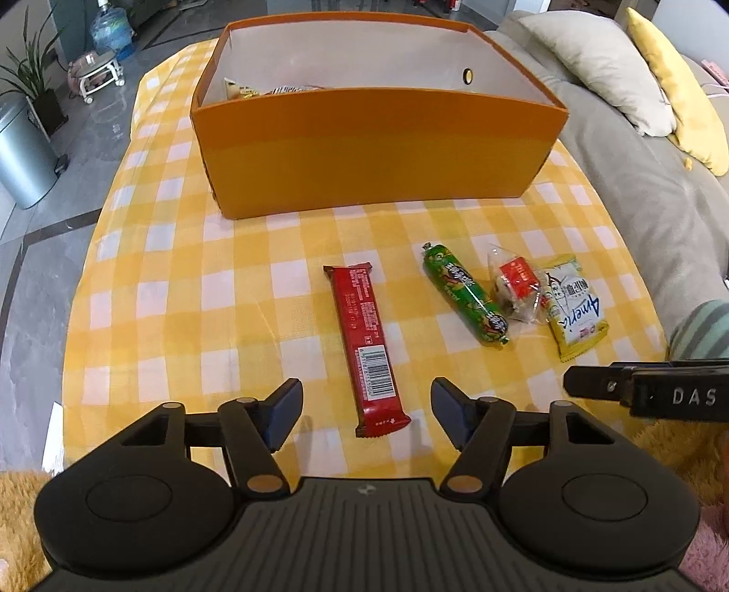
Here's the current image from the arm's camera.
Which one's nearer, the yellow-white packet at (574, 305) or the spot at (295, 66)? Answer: the yellow-white packet at (574, 305)
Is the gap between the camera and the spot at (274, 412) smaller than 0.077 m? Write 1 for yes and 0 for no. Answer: 0
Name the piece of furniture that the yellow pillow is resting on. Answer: The grey sofa
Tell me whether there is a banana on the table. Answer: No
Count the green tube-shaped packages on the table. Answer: One
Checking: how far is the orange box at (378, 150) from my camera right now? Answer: 0.235 m
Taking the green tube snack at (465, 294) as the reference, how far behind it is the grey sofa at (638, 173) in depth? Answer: 0.191 m
